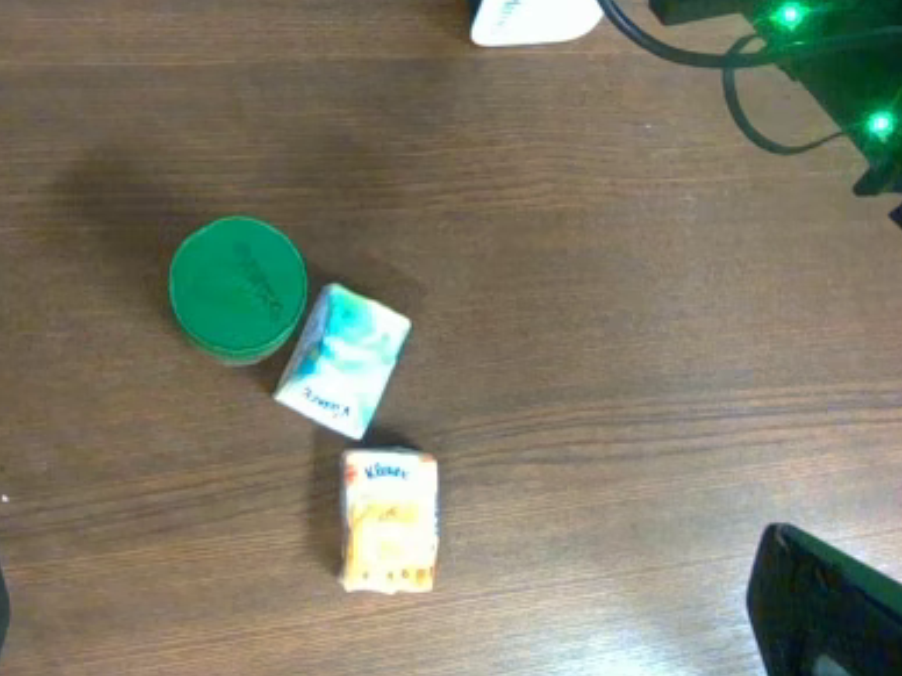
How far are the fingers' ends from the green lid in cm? Approximately 27.9 cm.
